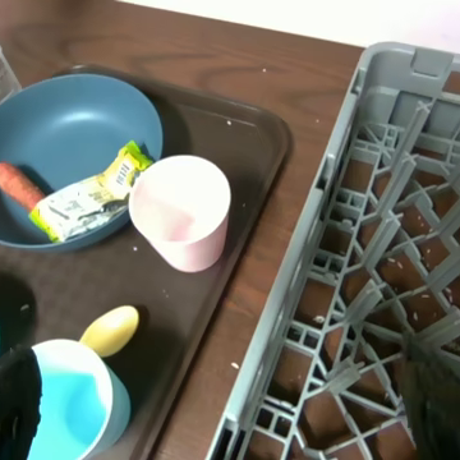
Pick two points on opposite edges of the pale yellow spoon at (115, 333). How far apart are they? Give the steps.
True size ≈ 3.2 cm
Edges: (99, 317), (126, 343)
Size in pixels = √((126 − 99)² + (343 − 317)²) = 37 px
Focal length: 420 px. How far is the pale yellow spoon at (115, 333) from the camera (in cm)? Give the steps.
Distance = focal length × true size / size in pixels = 420 × 3.2 / 37 = 36.3 cm
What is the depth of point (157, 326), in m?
0.349
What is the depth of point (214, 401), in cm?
31.8
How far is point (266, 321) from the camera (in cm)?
24.7
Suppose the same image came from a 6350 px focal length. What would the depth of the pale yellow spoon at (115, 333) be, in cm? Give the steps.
Distance = focal length × true size / size in pixels = 6350 × 3.2 / 37 = 549.2 cm
